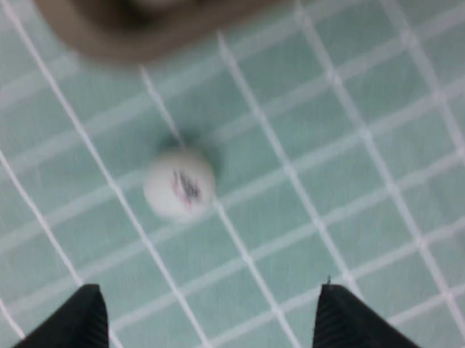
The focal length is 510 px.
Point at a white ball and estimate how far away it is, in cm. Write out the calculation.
Position in the image: (180, 177)
Opposite edges: (179, 150), (179, 221)
Span in pixels = 221 - 150 = 71 px
True span ≈ 4.4 cm
Depth = focal length × true span / span in pixels = 510 × 4.4 / 71 = 31.6 cm
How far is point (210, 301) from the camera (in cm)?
32.3
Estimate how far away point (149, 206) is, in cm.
31.5
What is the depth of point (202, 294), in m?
0.322
